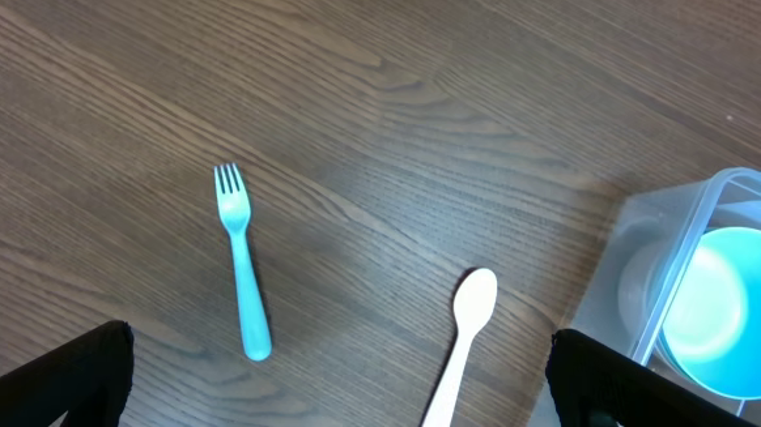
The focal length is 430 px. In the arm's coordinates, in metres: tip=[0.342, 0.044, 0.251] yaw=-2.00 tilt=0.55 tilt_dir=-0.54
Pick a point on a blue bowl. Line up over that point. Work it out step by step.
Blue bowl: at (710, 337)
Going straight down, the gripper lands at: (321, 262)
Error right in the picture: about 0.312 m
Error up in the picture: about -0.057 m
Picture right, in the arm's axes = (cos(yaw), sin(yaw)) = (cos(-2.00), sin(-2.00)) = (-0.416, -0.909)
Picture up, in the arm's axes = (-sin(yaw), cos(yaw)) = (0.909, -0.416)
Move = error right * picture right + error up * picture up = 0.312 * (-0.416, -0.909) + (-0.057) * (0.909, -0.416) = (-0.182, -0.260) m
Goal = tip + move = (0.342, 0.044) + (-0.182, -0.260) = (0.160, -0.216) m
Distance to move = sqrt((-0.182)^2 + (-0.260)^2) = 0.317 m
Lined up before moving (within 0.02 m)? 0.317 >= 0.02, so no
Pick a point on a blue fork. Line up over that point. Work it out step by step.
Blue fork: at (230, 191)
Going straight down, the gripper lands at: (321, 262)
Error right in the picture: about -0.075 m
Error up in the picture: about 0.057 m
Picture right, in the arm's axes = (cos(yaw), sin(yaw)) = (cos(-2.00), sin(-2.00)) = (-0.416, -0.909)
Picture up, in the arm's axes = (-sin(yaw), cos(yaw)) = (0.909, -0.416)
Move = error right * picture right + error up * picture up = -0.075 * (-0.416, -0.909) + 0.057 * (0.909, -0.416) = (0.083, 0.044) m
Goal = tip + move = (0.342, 0.044) + (0.083, 0.044) = (0.425, 0.088) m
Distance to move = sqrt(0.083^2 + 0.044^2) = 0.094 m
Lined up before moving (within 0.02 m)? 0.094 >= 0.02, so no
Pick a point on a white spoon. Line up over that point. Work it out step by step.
White spoon: at (475, 298)
Going straight down, the gripper lands at: (321, 262)
Error right in the picture: about 0.125 m
Error up in the picture: about -0.028 m
Picture right, in the arm's axes = (cos(yaw), sin(yaw)) = (cos(-2.00), sin(-2.00)) = (-0.416, -0.909)
Picture up, in the arm's axes = (-sin(yaw), cos(yaw)) = (0.909, -0.416)
Move = error right * picture right + error up * picture up = 0.125 * (-0.416, -0.909) + (-0.028) * (0.909, -0.416) = (-0.077, -0.102) m
Goal = tip + move = (0.342, 0.044) + (-0.077, -0.102) = (0.265, -0.058) m
Distance to move = sqrt((-0.077)^2 + (-0.102)^2) = 0.128 m
Lined up before moving (within 0.02 m)? 0.128 >= 0.02, so no
